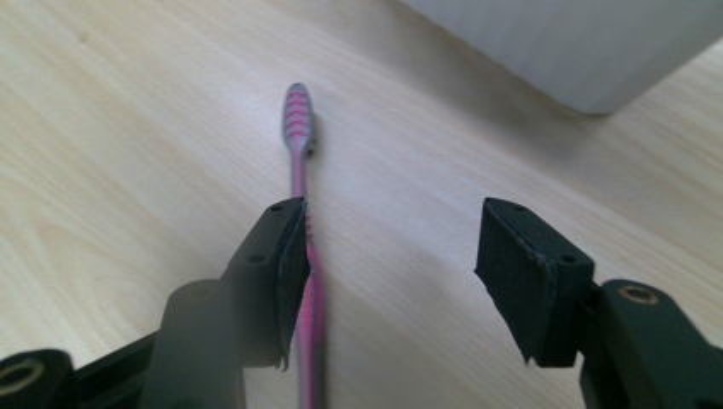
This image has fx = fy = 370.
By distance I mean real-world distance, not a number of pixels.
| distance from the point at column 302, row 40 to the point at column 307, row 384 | 6.1 in. |
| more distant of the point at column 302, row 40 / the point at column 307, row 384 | The point at column 302, row 40. |
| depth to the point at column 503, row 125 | 6.5 in. |
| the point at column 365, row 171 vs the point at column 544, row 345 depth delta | 3.5 in. |
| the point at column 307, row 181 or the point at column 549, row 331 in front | The point at column 549, row 331. |
